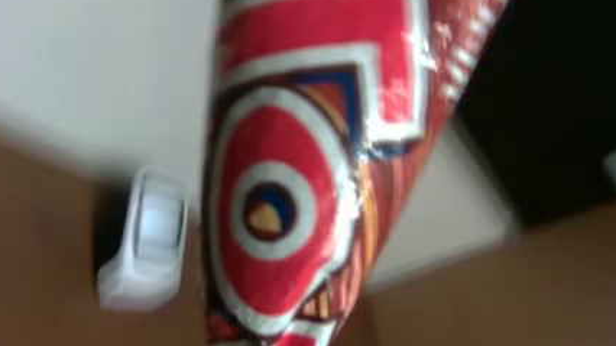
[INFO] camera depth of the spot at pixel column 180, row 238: 0.559 m
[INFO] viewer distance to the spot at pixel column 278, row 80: 0.066 m
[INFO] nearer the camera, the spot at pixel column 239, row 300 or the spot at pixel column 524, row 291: The spot at pixel column 239, row 300
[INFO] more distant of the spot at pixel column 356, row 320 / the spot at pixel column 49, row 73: The spot at pixel column 356, row 320
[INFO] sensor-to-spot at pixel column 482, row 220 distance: 1.028 m
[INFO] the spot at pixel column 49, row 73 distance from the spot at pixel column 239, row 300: 0.477 m
